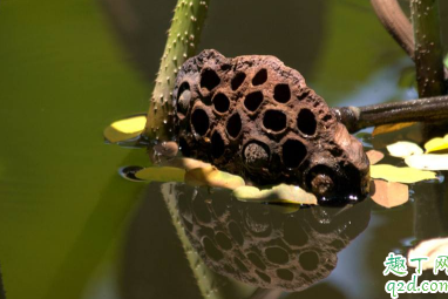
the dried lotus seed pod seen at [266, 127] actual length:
10.0 cm
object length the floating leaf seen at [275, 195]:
3.8 cm
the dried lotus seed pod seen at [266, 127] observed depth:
59.1 cm
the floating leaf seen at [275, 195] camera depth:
58.4 cm
